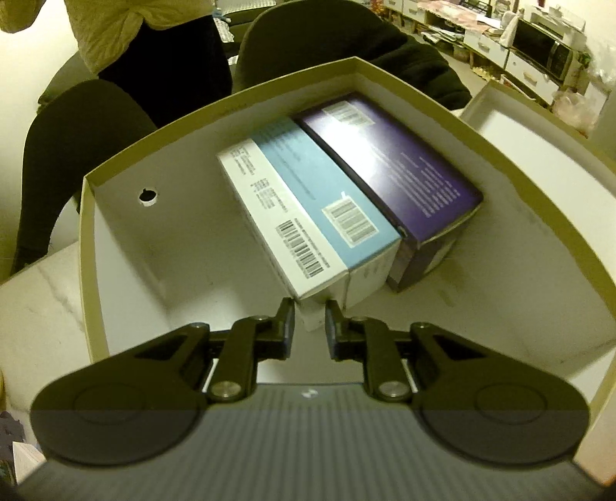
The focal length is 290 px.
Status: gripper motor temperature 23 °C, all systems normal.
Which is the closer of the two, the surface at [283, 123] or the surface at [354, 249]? The surface at [354, 249]
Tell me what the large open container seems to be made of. It seems to be made of cardboard with a white inner surface.
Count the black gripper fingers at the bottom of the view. Two fingers
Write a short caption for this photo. A black two-fingered gripper reaches toward small cartons inside a large open box.
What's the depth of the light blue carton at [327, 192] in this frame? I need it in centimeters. 16.9 cm
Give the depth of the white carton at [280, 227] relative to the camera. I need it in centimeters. 15.6 cm
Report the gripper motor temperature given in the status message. The gripper motor temperature is 23 °C.
